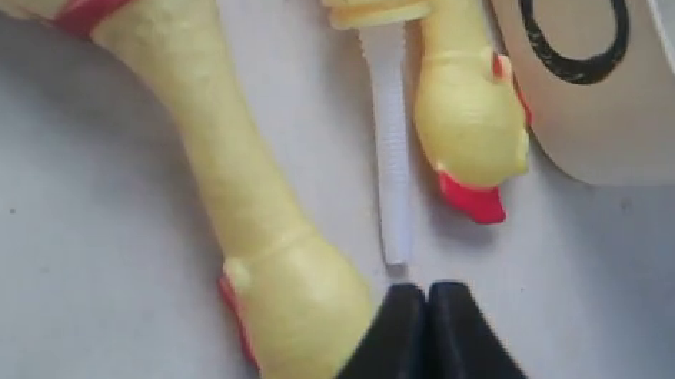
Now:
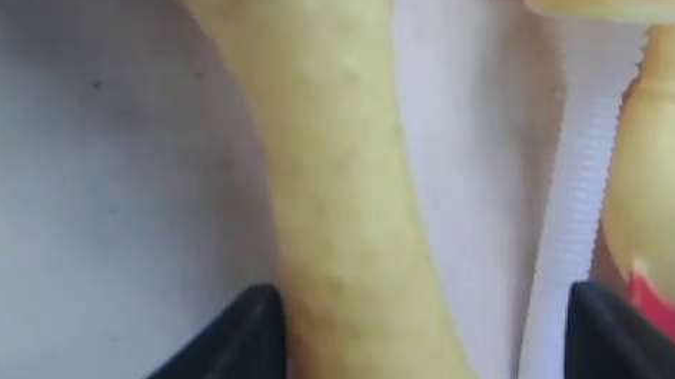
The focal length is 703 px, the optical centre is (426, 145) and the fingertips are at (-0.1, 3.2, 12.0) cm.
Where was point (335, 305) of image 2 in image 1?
[223, 191]
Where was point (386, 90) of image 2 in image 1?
[230, 81]
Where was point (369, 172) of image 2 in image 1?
[226, 123]
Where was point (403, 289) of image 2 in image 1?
[257, 178]
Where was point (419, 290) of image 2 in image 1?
[267, 178]
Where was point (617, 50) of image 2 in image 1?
[387, 40]
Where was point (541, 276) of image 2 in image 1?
[382, 183]
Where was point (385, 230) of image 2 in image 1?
[242, 150]
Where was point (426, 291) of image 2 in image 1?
[273, 178]
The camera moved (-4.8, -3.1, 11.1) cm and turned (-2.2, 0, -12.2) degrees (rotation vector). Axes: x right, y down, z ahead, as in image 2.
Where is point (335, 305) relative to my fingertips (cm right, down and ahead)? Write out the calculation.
Match in image 1: (223, 191)
Lens distortion: small
Without the rotation = (223, 191) rotated by (2.2, 0, 12.2) degrees = (221, 120)
Shift in y = 120 − 305 = -185 px
Pixels from centre = 120 − 145 = -25 px
Depth = (focal length × move down − pixels from centre × move ahead) ÷ shift = (703 × (-3.1) − (-25) × 11.1) ÷ (-185) = (-2179.3 − (-277.5)) ÷ (-185) = -1901.8 ÷ (-185) = 10.3 cm
Right of the camera = (x − centre x) × depth ÷ focal length = (335 − 426) × 10.3 ÷ 703 = -1.3 cm
Down from the camera = (y − centre y) × depth ÷ focal length = (305 − 145) × 10.3 ÷ 703 = 2.3 cm
Offset = (right, down, depth) − fingertips = (-1.3, 2.3, 10.3) − (-0.1, 3.2, 12.0) = (-1.2, -0.9, -1.7) cm
If I closed now, would that point be between the fingertips? maybe
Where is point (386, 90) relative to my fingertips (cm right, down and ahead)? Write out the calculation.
Match in image 1: (230, 81)
Lens distortion: small
Without the rotation = (230, 81) rotated by (2.2, 0, 12.2) degrees = (250, 14)
Shift in x = 250 − 386 = -136 px
Pixels from centre = 250 − 426 = -176 px
Depth = (focal length × move right − pixels from centre × move ahead) ÷ shift = (703 × (-4.8) − (-176) × 11.1) ÷ (-136) = (-3374.4 − (-1953.6)) ÷ (-136) = -1420.8 ÷ (-136) = 10.4 cm
Right of the camera = (x − centre x) × depth ÷ focal length = (386 − 426) × 10.4 ÷ 703 = -0.6 cm
Down from the camera = (y − centre y) × depth ÷ focal length = (90 − 145) × 10.4 ÷ 703 = -0.8 cm
Offset = (right, down, depth) − fingertips = (-0.6, -0.8, 10.4) − (-0.1, 3.2, 12.0) = (-0.5, -4.0, -1.6) cm
If I closed now, would that point be between the fingertips? no
